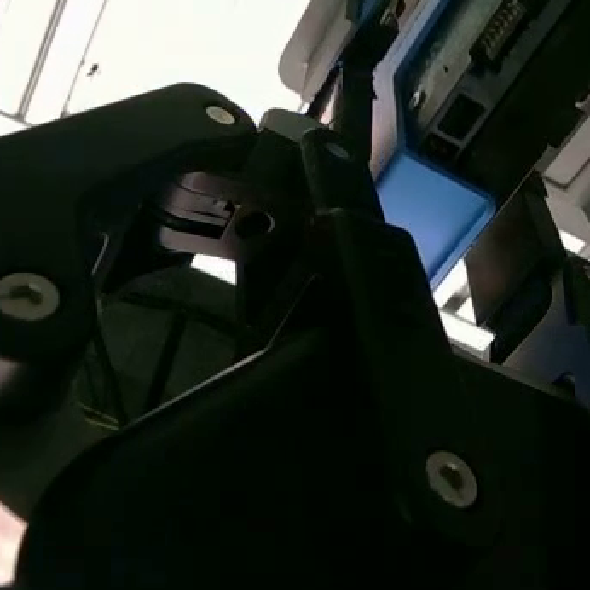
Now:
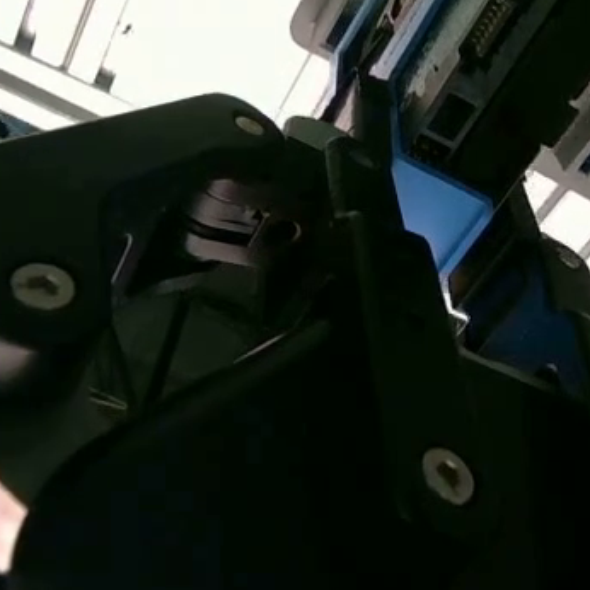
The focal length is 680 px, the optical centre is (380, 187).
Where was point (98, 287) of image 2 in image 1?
on the gripper
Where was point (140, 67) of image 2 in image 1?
hidden
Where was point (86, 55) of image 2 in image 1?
[45, 100]
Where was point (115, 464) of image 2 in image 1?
on the gripper
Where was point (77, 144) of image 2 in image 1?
on the gripper
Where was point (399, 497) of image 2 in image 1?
on the gripper
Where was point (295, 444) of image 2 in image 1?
on the gripper
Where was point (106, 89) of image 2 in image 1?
hidden
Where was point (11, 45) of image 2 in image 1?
out of view
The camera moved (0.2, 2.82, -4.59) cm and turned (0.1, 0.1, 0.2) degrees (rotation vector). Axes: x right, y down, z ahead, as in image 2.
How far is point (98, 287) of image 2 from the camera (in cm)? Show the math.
Same point in image 1: it moves with the camera, so can't triangulate
Depth ≈ 6.8 cm
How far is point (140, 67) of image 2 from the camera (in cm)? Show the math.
Same point in image 1: hidden, so can't triangulate
Depth ≈ 33.5 cm
